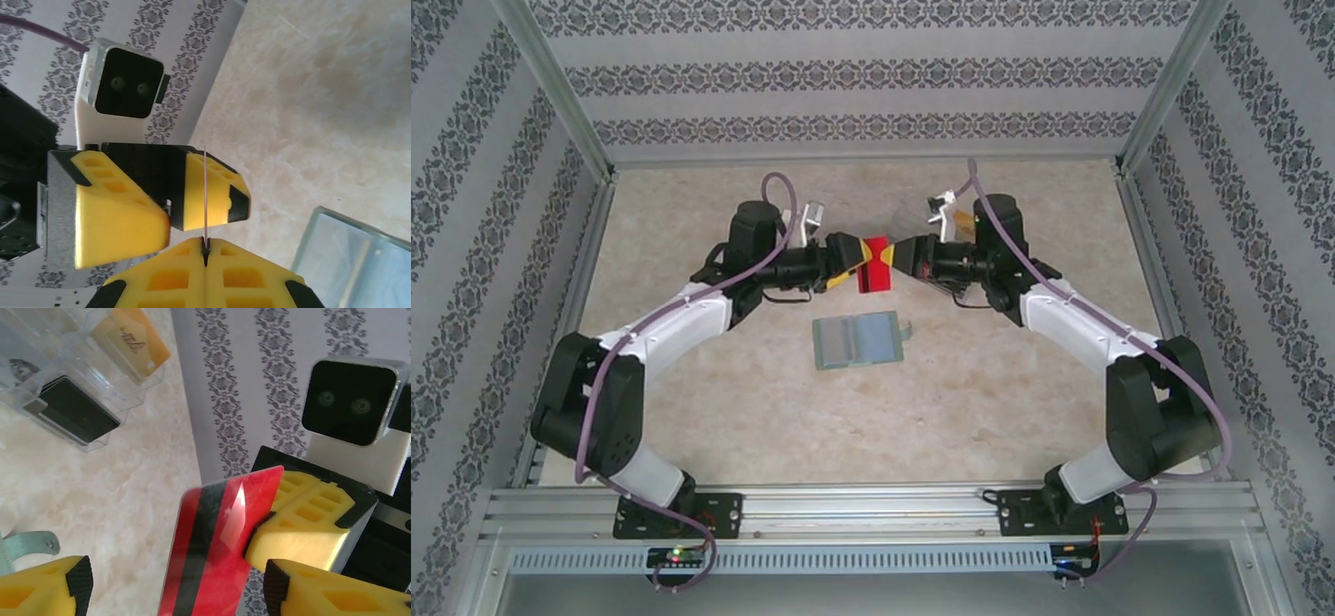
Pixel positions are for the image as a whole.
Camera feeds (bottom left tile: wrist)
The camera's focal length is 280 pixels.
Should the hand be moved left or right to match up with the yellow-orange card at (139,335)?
It's left for the yellow-orange card at (139,335).
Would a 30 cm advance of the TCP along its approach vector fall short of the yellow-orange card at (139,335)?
no
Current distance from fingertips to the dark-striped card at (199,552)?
Looks like 1 cm.
